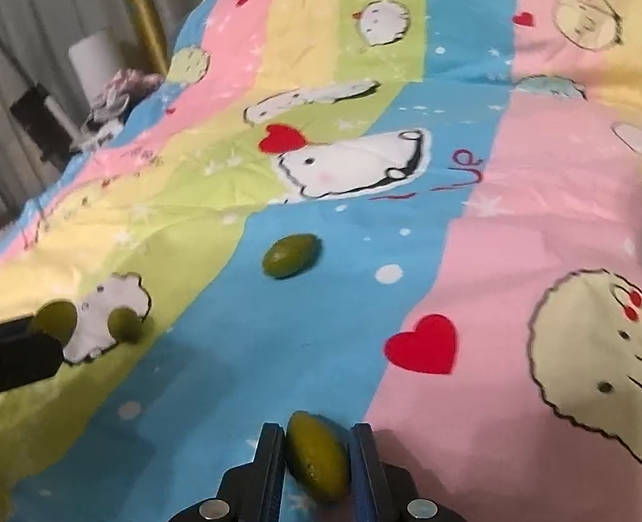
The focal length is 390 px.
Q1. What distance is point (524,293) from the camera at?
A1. Roughly 0.149 m.

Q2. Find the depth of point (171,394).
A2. Roughly 0.158 m.

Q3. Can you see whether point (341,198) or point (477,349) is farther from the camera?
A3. Point (341,198).

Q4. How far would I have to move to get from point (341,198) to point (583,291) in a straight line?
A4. Roughly 0.154 m.

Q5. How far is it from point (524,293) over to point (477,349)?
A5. Roughly 0.035 m.

